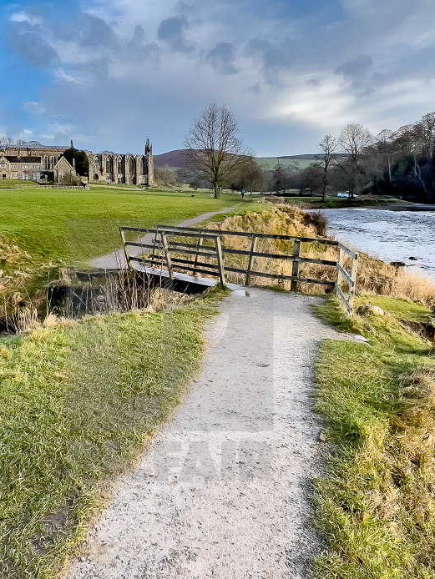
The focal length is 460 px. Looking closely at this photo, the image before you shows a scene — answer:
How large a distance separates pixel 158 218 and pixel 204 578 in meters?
23.3

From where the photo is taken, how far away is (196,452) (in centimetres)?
491

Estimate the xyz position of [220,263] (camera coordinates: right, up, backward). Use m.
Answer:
(-0.05, 0.63, -12.22)

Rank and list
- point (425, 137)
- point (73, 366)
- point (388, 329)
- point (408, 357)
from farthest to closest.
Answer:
1. point (425, 137)
2. point (388, 329)
3. point (408, 357)
4. point (73, 366)

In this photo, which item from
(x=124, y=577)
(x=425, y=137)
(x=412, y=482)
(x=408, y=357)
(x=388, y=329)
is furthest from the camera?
(x=425, y=137)

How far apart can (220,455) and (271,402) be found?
4.67 feet

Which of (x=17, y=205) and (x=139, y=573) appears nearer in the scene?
(x=139, y=573)

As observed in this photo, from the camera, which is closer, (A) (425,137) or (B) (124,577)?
(B) (124,577)

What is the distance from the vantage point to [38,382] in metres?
6.04

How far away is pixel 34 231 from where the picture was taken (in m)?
18.4

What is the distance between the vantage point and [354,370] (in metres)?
7.35

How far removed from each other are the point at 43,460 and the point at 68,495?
601 mm

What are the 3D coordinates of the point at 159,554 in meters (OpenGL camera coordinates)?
(-0.48, -2.10, -3.48)

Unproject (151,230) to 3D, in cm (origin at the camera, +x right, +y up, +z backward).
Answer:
(-203, 164, -1330)

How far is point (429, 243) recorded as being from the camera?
32.3 meters

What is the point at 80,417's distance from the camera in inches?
209

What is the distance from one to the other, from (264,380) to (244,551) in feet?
10.9

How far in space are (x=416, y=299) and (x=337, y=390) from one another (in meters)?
10.3

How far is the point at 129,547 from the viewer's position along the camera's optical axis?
3516mm

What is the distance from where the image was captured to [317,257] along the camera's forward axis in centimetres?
1789

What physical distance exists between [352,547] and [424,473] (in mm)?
2102

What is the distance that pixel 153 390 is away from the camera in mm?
6256

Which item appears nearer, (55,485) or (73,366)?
(55,485)
